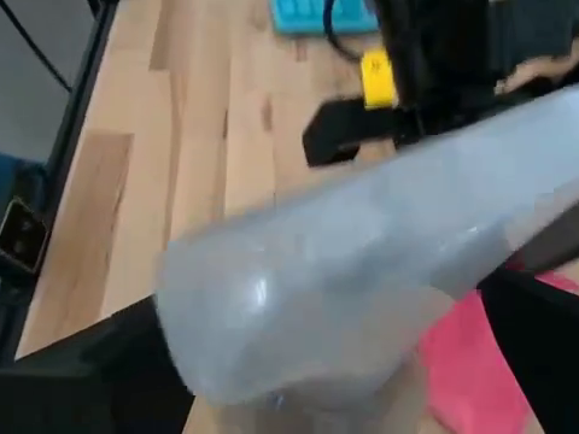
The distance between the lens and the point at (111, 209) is 35.9 centimetres.
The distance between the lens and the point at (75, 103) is 43.1 centimetres.
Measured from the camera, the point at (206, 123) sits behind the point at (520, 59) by 23.2 centimetres.
